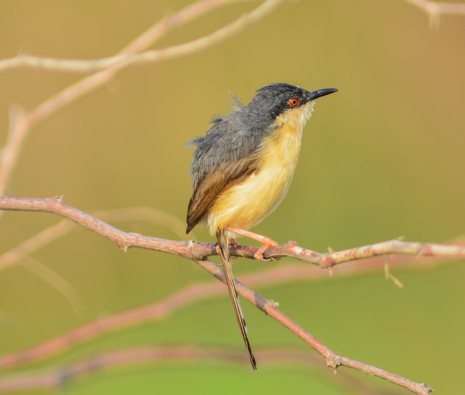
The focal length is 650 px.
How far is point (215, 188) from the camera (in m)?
0.230
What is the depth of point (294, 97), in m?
0.250
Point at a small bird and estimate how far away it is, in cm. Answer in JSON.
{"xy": [247, 169], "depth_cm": 23.1}
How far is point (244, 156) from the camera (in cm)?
23.0
